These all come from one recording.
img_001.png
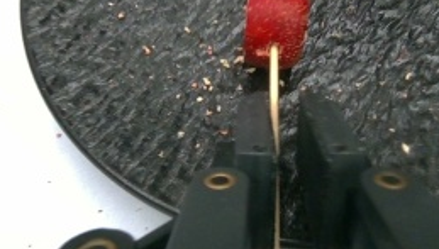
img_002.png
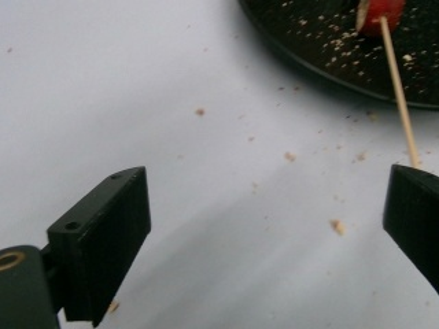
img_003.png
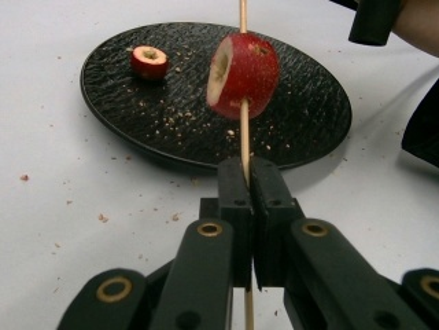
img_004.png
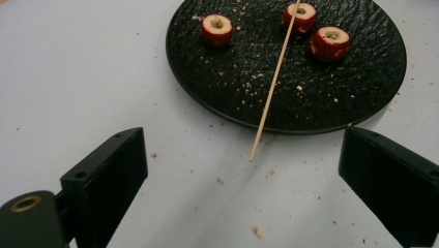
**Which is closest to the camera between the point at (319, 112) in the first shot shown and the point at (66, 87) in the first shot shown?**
point at (319, 112) in the first shot shown

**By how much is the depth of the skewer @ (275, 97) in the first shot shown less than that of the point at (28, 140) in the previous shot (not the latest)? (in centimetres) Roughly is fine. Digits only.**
9

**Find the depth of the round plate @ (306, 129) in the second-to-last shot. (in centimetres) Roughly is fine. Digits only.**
22

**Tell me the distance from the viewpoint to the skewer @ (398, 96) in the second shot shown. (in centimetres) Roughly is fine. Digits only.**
14

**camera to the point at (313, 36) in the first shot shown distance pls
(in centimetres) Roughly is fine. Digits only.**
14

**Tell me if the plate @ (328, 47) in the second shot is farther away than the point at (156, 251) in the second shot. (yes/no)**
Yes

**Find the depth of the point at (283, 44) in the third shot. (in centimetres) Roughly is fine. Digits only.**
30

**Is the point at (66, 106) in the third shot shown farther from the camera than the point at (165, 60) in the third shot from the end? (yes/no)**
Yes

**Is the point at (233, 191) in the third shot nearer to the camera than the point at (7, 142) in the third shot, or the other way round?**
point at (233, 191) in the third shot

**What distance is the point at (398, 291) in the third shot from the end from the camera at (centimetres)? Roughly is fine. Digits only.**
12

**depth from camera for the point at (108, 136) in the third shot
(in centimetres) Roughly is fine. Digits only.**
20

